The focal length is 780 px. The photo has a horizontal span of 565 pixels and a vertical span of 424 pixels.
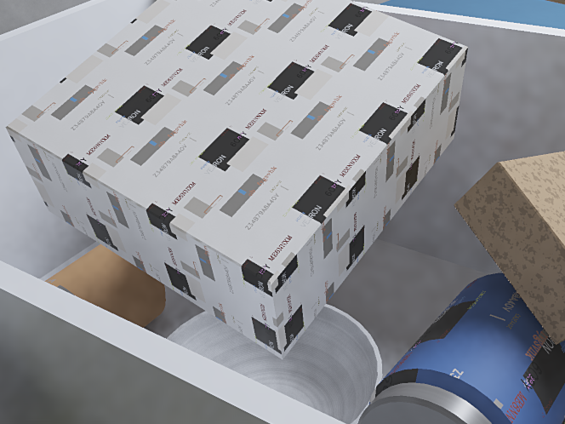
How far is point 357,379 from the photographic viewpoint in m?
0.54

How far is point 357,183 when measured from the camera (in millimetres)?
371

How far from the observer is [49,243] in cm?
71.8

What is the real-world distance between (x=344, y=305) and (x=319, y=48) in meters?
0.28

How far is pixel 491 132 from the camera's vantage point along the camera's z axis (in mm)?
605

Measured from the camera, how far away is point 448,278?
67.1 centimetres

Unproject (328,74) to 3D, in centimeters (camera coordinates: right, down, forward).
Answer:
(2.4, -7.2, 41.1)

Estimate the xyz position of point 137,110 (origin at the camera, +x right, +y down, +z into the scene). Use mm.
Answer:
(-75, -52, 405)

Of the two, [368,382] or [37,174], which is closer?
[37,174]

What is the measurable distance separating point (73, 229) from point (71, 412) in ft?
1.32

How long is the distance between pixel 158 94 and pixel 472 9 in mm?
975

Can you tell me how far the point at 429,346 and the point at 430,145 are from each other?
117 mm

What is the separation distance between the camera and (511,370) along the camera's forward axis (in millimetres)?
370

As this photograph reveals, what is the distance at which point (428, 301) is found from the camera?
25.46 inches

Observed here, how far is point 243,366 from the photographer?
1.914ft

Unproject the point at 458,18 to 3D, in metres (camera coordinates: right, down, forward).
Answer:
(0.131, -0.144, 0.584)

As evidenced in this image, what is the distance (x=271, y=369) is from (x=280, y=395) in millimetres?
319

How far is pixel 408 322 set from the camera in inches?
24.69

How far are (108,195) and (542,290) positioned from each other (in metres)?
0.22
